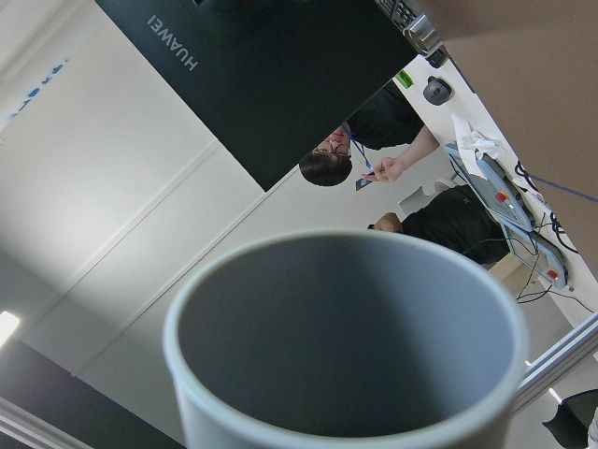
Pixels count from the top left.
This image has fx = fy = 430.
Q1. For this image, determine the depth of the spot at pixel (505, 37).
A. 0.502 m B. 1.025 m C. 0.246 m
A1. A

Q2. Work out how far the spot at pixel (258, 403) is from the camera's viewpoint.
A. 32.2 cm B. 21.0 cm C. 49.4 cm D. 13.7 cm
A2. D

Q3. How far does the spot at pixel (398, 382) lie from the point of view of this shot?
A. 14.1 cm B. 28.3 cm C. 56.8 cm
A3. A

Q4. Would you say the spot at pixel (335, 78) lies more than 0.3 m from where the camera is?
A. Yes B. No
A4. A

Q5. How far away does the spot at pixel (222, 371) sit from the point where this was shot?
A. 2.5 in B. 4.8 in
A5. B

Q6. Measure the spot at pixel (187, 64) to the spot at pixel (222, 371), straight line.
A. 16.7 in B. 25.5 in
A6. B

